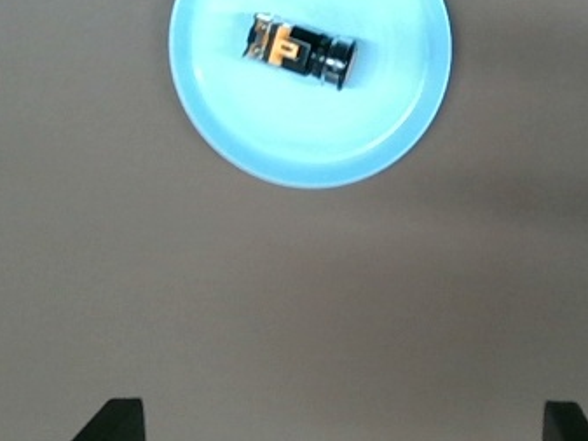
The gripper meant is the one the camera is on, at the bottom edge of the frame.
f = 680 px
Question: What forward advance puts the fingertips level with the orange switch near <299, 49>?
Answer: About 11 inches.

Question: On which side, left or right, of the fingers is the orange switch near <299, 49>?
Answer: Left.

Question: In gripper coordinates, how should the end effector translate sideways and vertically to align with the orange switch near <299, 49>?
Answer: 2 inches to the left, 5 inches up.

